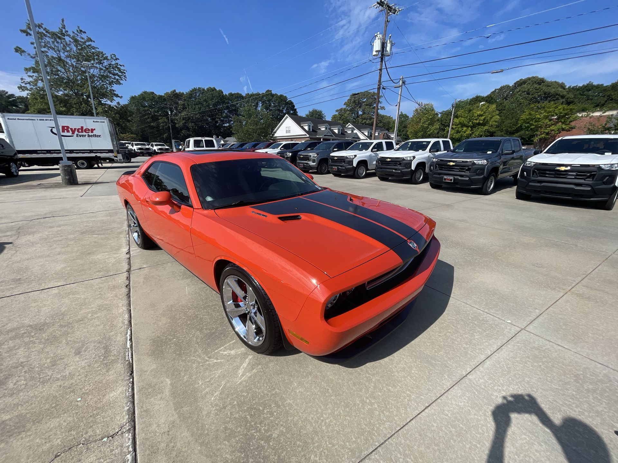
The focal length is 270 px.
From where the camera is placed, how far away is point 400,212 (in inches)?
105

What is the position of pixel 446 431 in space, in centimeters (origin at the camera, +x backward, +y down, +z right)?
(-154, 115, 80)

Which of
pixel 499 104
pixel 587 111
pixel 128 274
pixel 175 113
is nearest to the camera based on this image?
pixel 128 274

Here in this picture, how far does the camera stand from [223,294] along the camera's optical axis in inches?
89.4

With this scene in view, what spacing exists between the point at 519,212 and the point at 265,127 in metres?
44.8

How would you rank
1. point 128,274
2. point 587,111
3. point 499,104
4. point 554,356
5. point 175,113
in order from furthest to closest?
point 175,113, point 499,104, point 587,111, point 128,274, point 554,356

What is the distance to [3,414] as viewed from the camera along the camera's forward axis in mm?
1607

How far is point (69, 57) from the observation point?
29.2 m

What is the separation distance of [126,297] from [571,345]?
417 centimetres

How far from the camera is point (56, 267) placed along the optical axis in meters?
3.45

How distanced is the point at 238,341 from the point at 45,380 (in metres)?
1.30

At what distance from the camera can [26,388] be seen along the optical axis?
5.85 feet

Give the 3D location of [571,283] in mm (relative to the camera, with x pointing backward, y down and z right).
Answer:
(-3105, 602, 3060)

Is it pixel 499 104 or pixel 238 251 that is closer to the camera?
pixel 238 251

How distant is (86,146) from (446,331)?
23301 mm

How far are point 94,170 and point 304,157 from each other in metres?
14.8

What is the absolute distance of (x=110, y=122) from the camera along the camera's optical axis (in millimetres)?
18703

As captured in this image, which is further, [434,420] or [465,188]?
[465,188]

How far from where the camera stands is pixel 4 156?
11.6 m

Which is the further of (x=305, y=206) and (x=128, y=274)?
(x=128, y=274)

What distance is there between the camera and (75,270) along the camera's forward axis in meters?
3.41

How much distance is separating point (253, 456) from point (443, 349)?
157cm

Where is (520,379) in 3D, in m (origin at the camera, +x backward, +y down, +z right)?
(-1.85, 1.03, 1.47)
